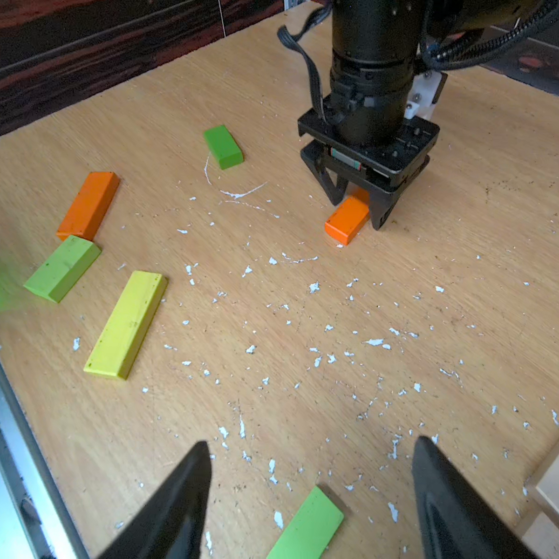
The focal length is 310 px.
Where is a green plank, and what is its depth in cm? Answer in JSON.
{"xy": [222, 146], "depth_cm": 38.5}
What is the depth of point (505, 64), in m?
0.498
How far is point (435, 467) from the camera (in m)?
0.080
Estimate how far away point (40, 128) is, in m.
0.430
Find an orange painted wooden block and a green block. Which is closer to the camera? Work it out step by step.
Orange painted wooden block: at (89, 206), depth ≈ 33.6 cm
Green block: at (64, 266), depth ≈ 29.7 cm
Comparison: 29.7 < 33.6
Closer: green block
